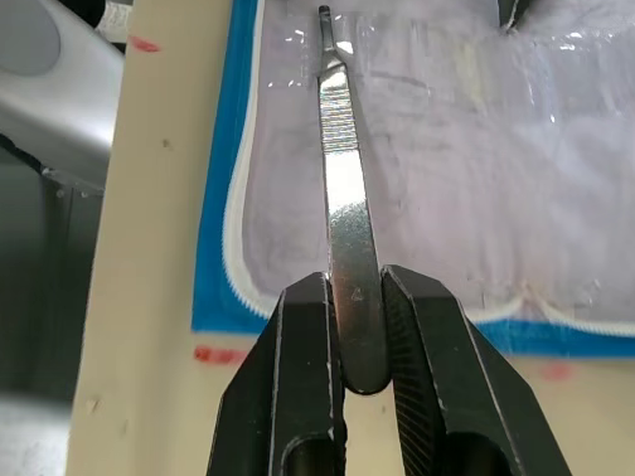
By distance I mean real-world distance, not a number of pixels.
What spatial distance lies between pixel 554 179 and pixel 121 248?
127mm

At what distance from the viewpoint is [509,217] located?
144mm

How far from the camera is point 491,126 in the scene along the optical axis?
0.154 metres

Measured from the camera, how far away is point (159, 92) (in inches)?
5.78

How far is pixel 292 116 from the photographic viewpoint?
14.5 centimetres

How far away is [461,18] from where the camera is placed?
0.549 feet

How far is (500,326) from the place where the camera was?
134mm

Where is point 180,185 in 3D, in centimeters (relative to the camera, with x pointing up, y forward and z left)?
(1.5, 13.8, 3.8)

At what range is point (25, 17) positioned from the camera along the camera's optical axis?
284 mm

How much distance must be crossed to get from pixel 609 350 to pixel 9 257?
843 mm

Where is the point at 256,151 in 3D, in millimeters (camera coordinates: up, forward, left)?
(24, 139, 17)

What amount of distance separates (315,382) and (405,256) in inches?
2.97

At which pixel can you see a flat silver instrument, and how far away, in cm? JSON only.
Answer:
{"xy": [344, 195], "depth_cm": 11.6}

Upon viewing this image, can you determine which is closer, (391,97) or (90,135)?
(391,97)

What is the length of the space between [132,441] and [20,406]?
0.205 meters

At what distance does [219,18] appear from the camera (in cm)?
15.8

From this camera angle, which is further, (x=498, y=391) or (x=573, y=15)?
(x=573, y=15)

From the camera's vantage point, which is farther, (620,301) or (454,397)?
(620,301)
